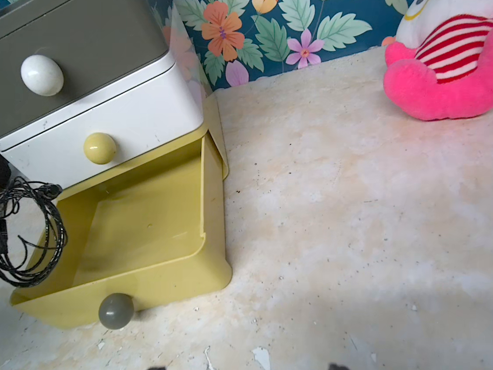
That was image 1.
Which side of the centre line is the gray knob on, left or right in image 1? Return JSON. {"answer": "left"}
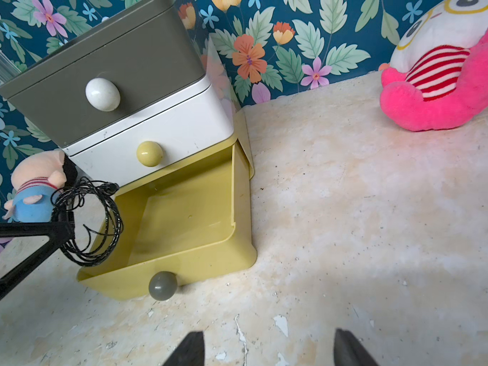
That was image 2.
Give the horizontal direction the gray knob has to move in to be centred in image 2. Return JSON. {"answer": "right"}
